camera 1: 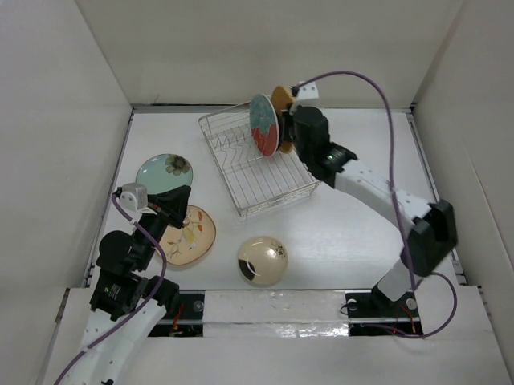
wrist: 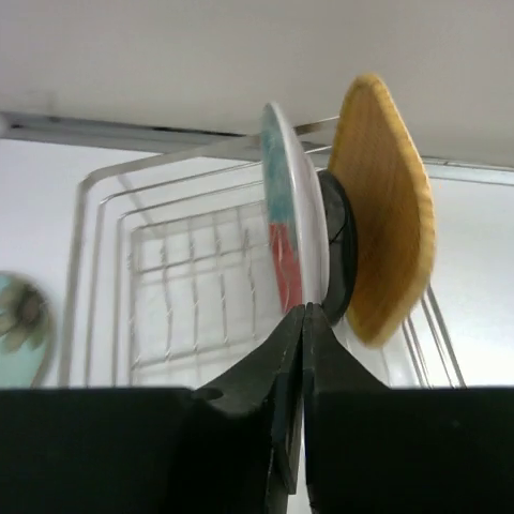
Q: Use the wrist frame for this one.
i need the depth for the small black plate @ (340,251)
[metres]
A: 0.338
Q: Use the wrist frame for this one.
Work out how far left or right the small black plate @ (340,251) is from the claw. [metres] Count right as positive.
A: 0.022
